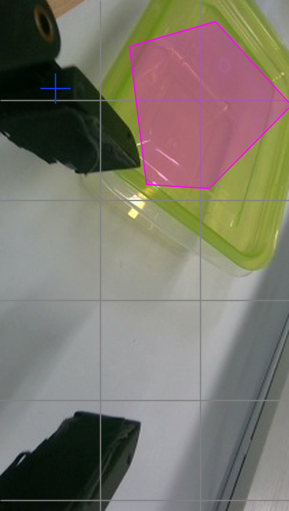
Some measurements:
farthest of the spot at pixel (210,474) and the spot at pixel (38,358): spot at pixel (210,474)
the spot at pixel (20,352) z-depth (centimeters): 13
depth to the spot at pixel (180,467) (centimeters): 16
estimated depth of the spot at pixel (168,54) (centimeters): 19
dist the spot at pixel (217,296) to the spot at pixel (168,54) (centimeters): 16
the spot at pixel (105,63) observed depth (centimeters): 18
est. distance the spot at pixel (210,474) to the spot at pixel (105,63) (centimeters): 25
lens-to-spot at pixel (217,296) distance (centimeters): 20
